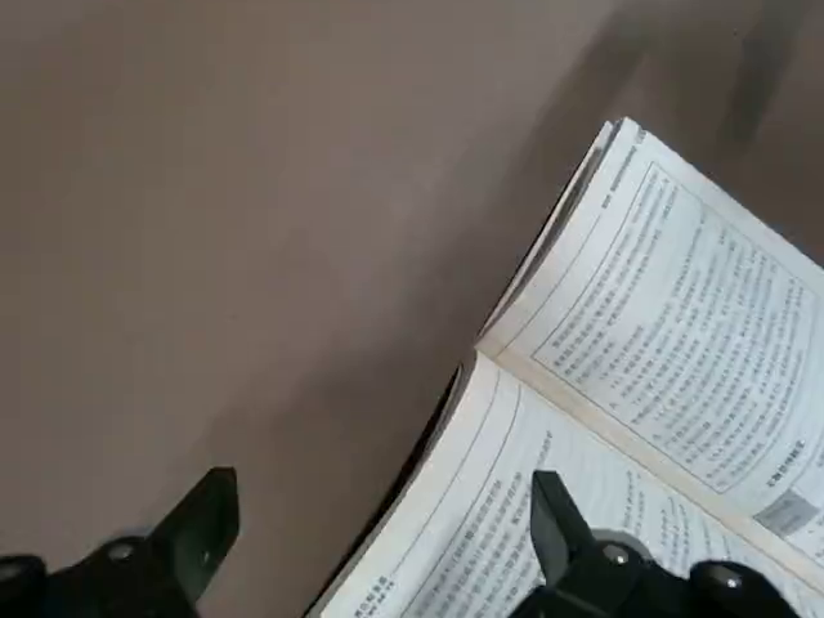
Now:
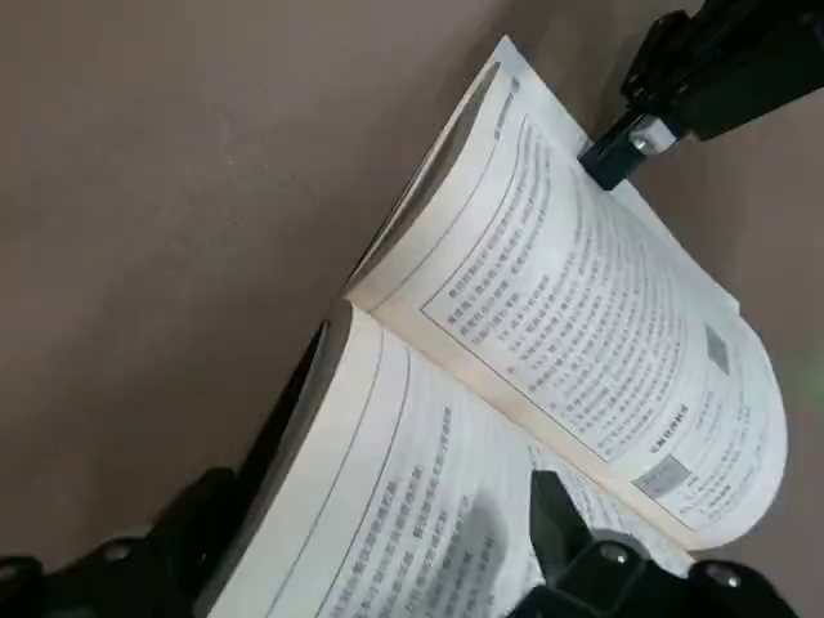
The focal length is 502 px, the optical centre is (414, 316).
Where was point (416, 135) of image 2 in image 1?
[524, 218]
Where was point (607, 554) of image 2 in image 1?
on the gripper
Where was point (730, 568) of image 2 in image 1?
on the gripper
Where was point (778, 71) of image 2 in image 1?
out of view
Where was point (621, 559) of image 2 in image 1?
on the gripper
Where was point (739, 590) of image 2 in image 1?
on the gripper
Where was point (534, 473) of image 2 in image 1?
on the gripper
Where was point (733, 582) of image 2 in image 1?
on the gripper
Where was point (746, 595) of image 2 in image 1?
on the gripper
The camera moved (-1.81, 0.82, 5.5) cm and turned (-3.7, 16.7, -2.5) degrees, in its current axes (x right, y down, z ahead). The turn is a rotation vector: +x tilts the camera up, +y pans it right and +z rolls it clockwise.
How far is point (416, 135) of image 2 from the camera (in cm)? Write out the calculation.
In image 1: (524, 218)
Lens distortion: small
Without the rotation = (524, 218) rotated by (3.7, -16.7, 2.5) degrees = (381, 188)
Shift in y = 188 - 135 = 53 px
Pixels from centre = 188 - 316 = -128 px
Depth = (focal length * move down - pixels from centre * move ahead) / shift = (502 * 0.82 - (-128) * 5.5) / 53 = (411.64 - (-704)) / 53 = 1115.64 / 53 = 21.0 cm
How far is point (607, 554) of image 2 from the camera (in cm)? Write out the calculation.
In image 1: it moves with the camera, so can't triangulate
Depth ~ 9.6 cm
